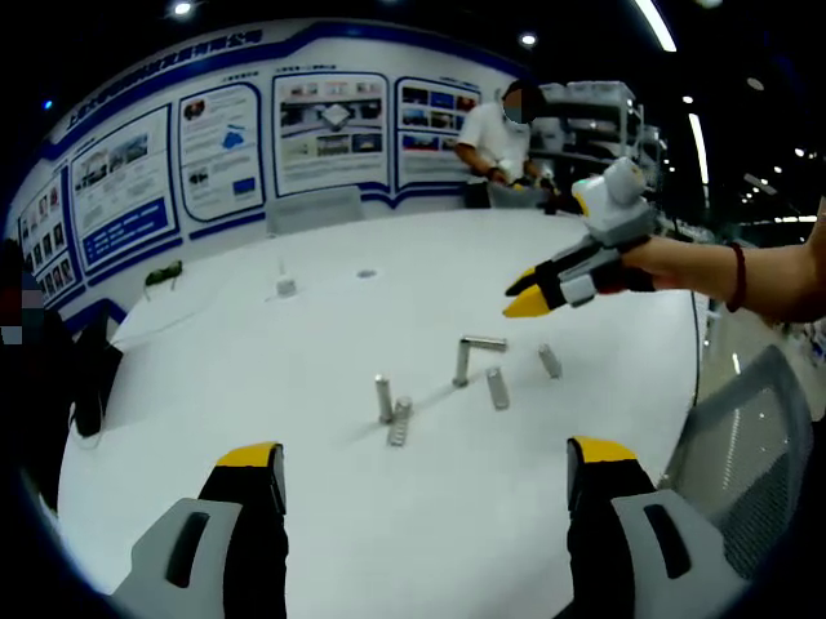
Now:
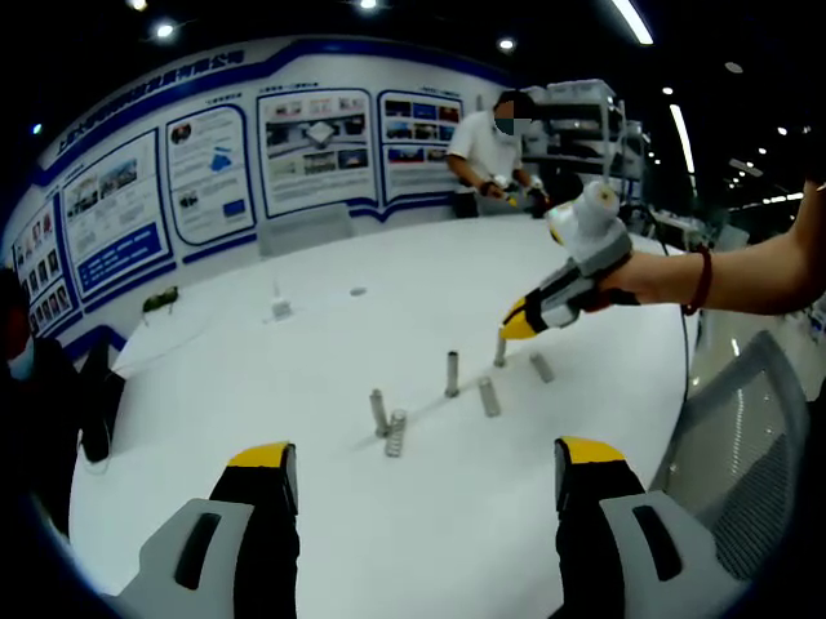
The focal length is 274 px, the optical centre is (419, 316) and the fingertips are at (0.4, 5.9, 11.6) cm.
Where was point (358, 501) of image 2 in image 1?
[356, 491]
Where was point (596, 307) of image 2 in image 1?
[610, 290]
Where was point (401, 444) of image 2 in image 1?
[405, 433]
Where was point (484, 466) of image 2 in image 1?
[489, 460]
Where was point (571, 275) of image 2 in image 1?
[589, 249]
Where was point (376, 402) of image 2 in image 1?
[381, 388]
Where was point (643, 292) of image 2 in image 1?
[663, 275]
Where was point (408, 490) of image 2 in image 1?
[410, 482]
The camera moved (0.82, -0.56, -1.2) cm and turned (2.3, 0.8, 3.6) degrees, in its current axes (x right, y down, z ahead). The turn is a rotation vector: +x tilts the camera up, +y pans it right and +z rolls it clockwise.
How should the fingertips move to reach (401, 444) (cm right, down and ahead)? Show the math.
Match in image 1: (405, 433)
Lens distortion: small
Without the rotation = (405, 433) rotated by (-2.3, -0.8, -3.6) degrees = (409, 447)
Parallax in x = 409 - 401 = 8 px, too small to triangulate
Depth by eye ≈ 24.9 cm
Right of the camera ≈ -1.9 cm
Down from the camera ≈ 12.7 cm
From the fingertips = (right, down, depth) - fingertips = (-1.9, 12.7, 24.9) - (0.4, 5.9, 11.6) = (-2.3, 6.8, 13.3) cm
Between the fingers? no
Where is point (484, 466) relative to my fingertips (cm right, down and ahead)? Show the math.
Match in image 1: (489, 460)
Lens distortion: too large to triangulate
Depth by eye ≈ 22.1 cm
Right of the camera ≈ 6.0 cm
Down from the camera ≈ 13.9 cm
From the fingertips = (right, down, depth) - fingertips = (6.0, 13.9, 22.1) - (0.4, 5.9, 11.6) = (5.6, 8.0, 10.5) cm
Between the fingers? no
